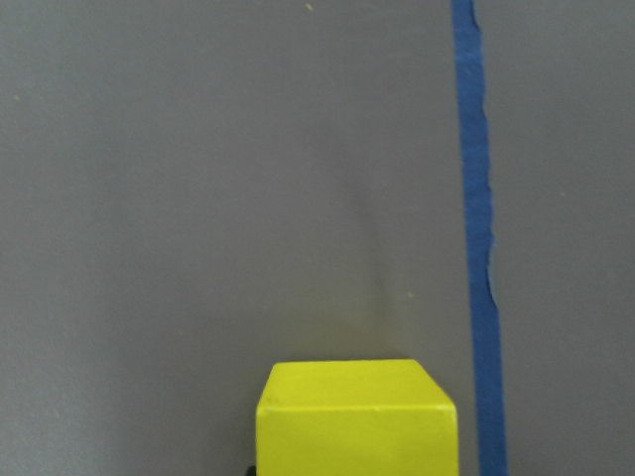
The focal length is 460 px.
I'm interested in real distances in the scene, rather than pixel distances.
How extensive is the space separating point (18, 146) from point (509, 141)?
18.9 cm

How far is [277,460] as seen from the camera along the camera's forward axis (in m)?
0.122

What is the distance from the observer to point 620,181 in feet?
0.560

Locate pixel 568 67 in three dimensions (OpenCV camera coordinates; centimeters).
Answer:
(9.3, -6.4, 17.1)

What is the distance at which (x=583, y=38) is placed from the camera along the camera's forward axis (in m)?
0.170

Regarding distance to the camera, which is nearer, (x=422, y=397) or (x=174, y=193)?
(x=422, y=397)

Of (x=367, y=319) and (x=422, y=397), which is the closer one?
(x=422, y=397)

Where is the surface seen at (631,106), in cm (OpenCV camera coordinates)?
(11.7, -5.0, 17.1)

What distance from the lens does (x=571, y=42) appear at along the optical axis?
17.1 cm

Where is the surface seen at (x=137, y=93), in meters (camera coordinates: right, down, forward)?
(-0.069, -0.056, 0.177)

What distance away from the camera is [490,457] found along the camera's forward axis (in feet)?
0.561

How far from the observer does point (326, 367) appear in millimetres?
163

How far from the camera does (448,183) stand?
0.566 feet

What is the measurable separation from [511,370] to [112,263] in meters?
0.157

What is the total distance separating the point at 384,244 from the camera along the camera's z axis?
0.173 metres

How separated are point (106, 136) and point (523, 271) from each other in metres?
0.167

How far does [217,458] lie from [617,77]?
0.208 metres

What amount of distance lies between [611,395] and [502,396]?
0.039 meters

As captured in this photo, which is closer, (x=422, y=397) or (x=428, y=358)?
(x=422, y=397)

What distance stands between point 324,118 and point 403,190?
40 mm

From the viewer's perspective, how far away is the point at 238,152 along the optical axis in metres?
0.175
